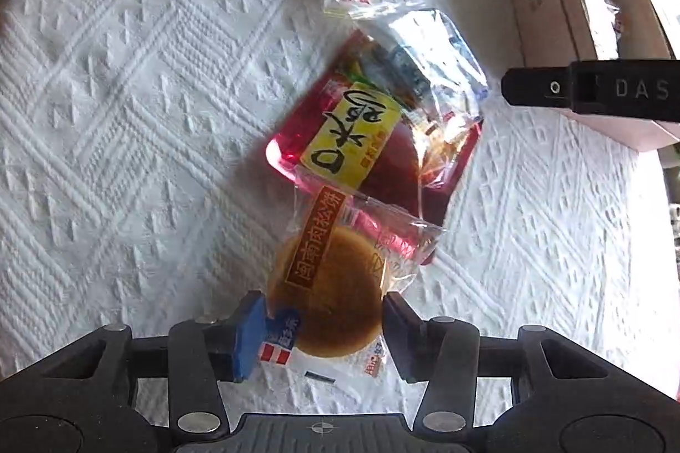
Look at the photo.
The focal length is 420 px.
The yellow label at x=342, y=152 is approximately three centimetres in width.
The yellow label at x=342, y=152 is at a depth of twenty centimetres.
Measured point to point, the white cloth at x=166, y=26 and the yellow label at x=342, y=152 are twelve centimetres apart.
